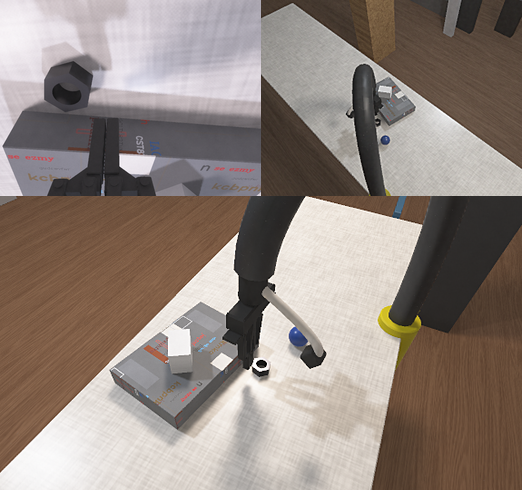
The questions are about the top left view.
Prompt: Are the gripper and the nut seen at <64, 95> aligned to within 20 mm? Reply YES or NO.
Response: NO

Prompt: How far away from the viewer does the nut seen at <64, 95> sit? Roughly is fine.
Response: 155 mm

